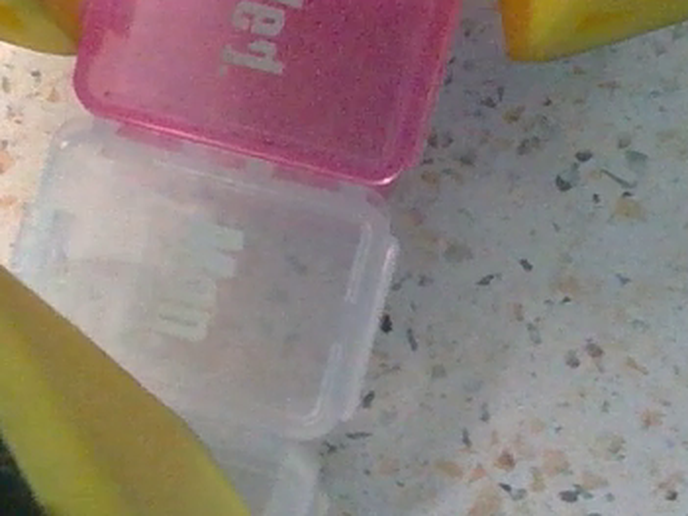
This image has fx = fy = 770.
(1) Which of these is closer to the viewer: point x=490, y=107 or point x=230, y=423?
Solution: Should be point x=230, y=423.
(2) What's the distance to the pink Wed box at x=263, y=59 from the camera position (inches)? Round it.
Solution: It's roughly 3 inches from the lens.
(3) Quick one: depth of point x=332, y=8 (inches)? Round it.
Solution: About 3 inches from the camera.
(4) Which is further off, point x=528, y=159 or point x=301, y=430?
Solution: Point x=528, y=159 lies farther out.
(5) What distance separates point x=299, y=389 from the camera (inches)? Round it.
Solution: Looks like 3 inches.
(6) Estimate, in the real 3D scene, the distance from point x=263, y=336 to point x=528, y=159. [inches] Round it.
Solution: Roughly 2 inches.
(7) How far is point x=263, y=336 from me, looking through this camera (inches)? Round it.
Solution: Estimated at 3 inches.
